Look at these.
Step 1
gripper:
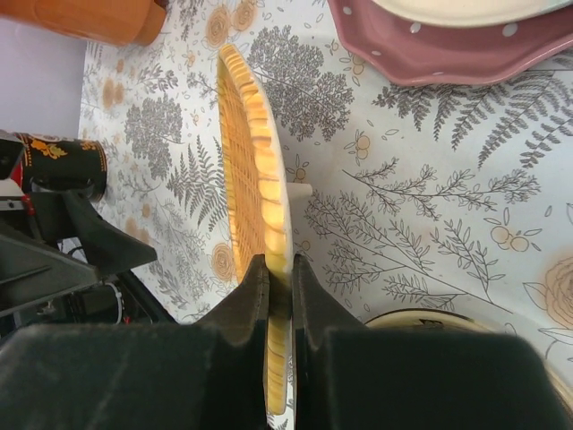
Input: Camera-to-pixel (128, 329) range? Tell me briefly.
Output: From the lens, pixel (128, 329) is about 1.3 inches away.
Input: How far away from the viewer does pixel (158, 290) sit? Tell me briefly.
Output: Pixel (158, 290) has a depth from the camera of 18.1 inches.
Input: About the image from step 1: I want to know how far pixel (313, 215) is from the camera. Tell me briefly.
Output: Pixel (313, 215) appears at a camera distance of 11.1 inches.
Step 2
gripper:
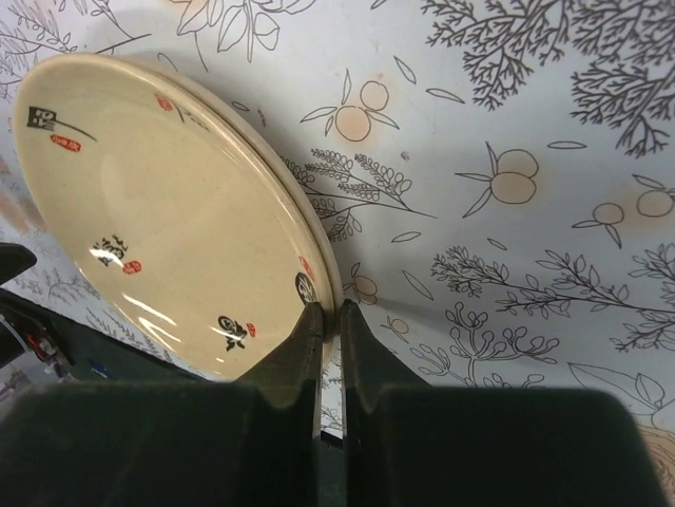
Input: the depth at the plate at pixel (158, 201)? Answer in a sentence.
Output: Relative to the camera, the plate at pixel (158, 201) sits at a depth of 7.1 inches.
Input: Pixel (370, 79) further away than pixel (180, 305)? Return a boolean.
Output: False
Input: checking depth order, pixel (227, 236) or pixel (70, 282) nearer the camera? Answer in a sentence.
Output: Between pixel (227, 236) and pixel (70, 282), the one more in the foreground is pixel (227, 236).
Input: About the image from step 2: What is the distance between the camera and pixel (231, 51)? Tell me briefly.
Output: The camera's distance to pixel (231, 51) comes out to 5.0 inches.
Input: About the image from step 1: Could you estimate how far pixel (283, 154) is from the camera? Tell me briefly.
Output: Looking through the camera, pixel (283, 154) is about 11.8 inches away.
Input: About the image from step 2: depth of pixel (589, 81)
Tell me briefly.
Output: Measured from the camera, pixel (589, 81) is 3.4 inches away.
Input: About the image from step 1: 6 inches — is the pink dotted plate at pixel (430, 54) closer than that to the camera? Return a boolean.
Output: False
